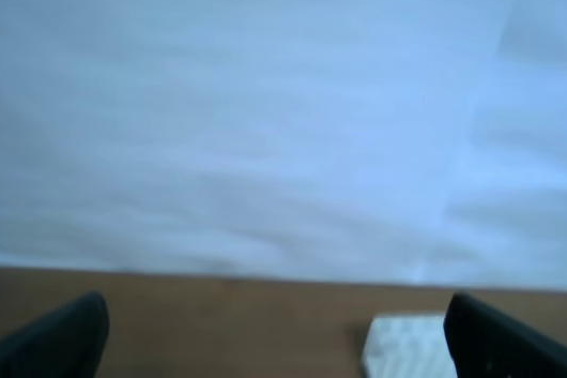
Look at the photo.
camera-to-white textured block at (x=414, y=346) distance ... 43.6 centimeters
